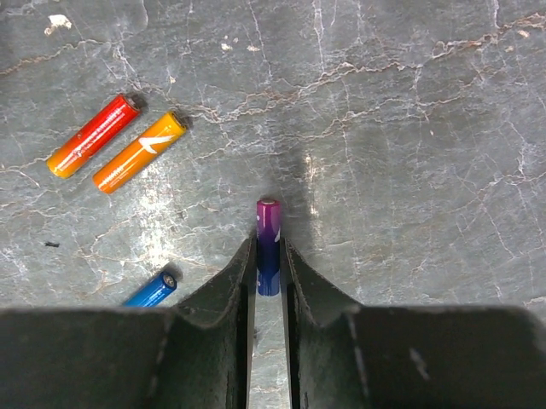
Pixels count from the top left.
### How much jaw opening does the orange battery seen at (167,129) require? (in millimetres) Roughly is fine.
It measures about 10 mm.

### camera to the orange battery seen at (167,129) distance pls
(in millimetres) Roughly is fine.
Estimated at 129 mm.

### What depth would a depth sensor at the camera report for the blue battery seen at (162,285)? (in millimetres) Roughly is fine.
Approximately 147 mm.

